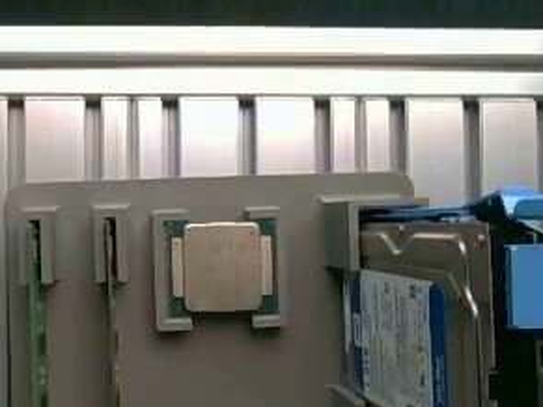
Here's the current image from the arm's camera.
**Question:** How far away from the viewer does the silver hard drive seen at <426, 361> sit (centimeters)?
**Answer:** 28.6 cm

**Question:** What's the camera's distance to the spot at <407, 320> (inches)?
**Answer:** 11.9 in

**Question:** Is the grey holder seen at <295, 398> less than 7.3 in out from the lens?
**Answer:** no

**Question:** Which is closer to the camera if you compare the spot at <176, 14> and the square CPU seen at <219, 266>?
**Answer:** the square CPU seen at <219, 266>

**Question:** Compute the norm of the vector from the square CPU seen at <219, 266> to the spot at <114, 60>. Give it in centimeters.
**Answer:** 12.0 cm

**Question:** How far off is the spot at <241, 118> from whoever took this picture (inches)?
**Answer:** 15.3 in

